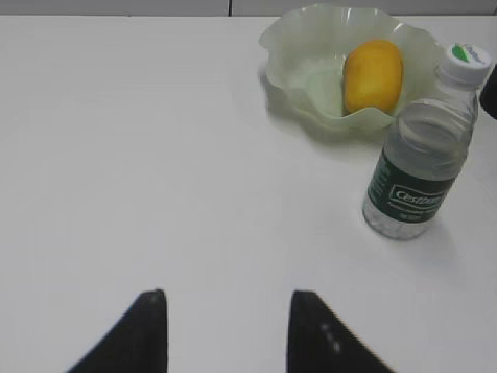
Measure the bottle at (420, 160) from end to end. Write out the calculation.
True span: about 16.7 cm
Edge pixels: (392, 237), (465, 44)
Span in pixels = sqrt((465 - 392)^2 + (237 - 44)^2) = 206 px
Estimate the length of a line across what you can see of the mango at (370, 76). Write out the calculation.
True span: about 6.0 cm
Edge pixels: (344, 76), (402, 76)
Span in pixels = 402 - 344 = 58 px
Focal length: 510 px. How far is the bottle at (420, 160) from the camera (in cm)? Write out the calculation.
Depth = focal length * true span / span in pixels = 510 * 16.7 / 206 = 41.3 cm
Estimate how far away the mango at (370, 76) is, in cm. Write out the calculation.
Depth = focal length * true span / span in pixels = 510 * 6.0 / 58 = 52.8 cm
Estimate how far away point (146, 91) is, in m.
0.57
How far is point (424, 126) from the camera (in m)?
0.37
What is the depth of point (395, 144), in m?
0.40
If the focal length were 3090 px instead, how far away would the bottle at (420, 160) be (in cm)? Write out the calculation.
Depth = focal length * true span / span in pixels = 3090 * 16.7 / 206 = 250.5 cm
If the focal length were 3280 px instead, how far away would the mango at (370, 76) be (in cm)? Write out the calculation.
Depth = focal length * true span / span in pixels = 3280 * 6.0 / 58 = 339.3 cm
